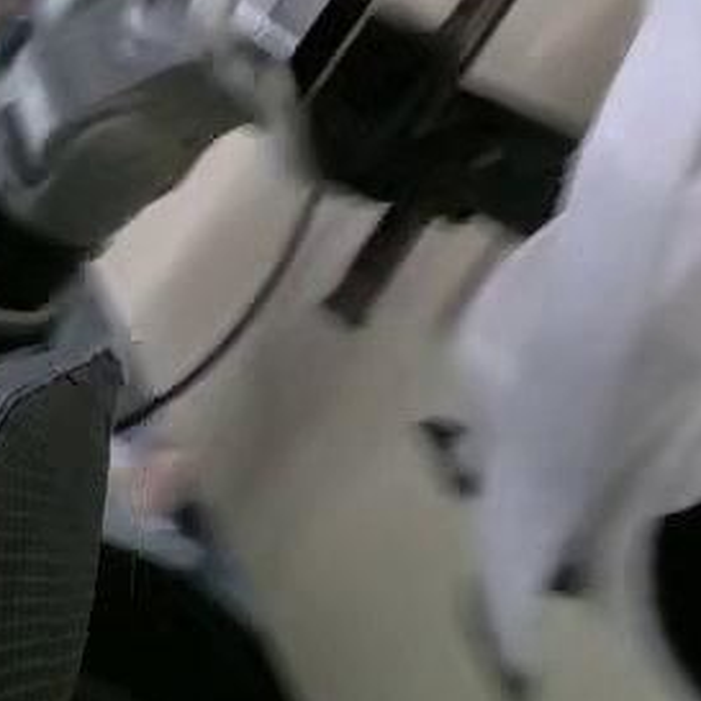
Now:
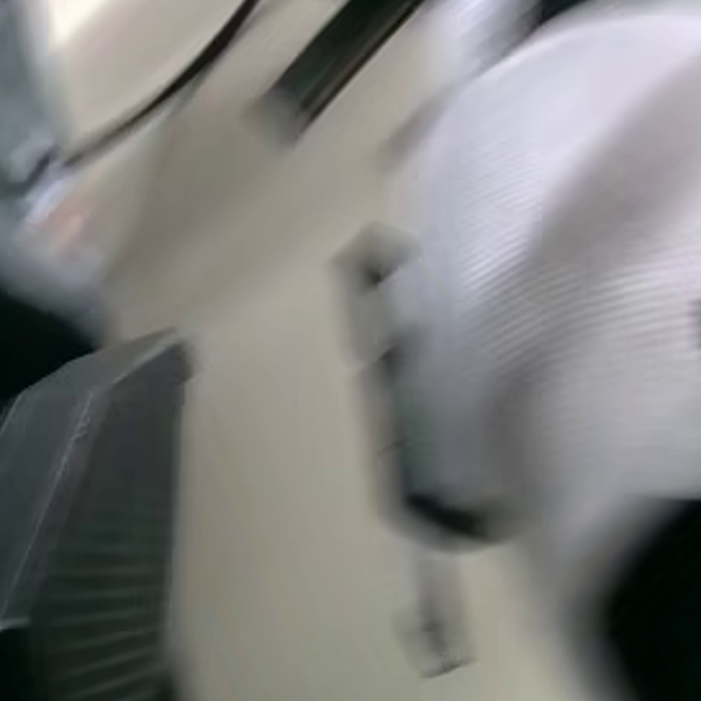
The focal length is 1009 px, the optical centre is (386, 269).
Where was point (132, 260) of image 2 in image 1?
[236, 475]
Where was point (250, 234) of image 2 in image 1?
[334, 427]
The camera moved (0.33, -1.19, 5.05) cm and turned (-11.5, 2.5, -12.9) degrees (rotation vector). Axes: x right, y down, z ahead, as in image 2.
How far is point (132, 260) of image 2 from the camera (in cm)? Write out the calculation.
Match in image 1: (236, 475)
Lens distortion: small
Without the rotation = (236, 475) rotated by (11.5, -2.5, 12.9) degrees = (174, 229)
Shift in x = 174 - 132 = 42 px
Pixels from centre = 174 - 386 = -212 px
Depth = (focal length · move right - pixels from centre · move ahead) / shift = (1009 · 0.33 - (-212) · 5.05) / 42 = (332.97 - (-1070.6)) / 42 = 1403.57 / 42 = 33.4 cm
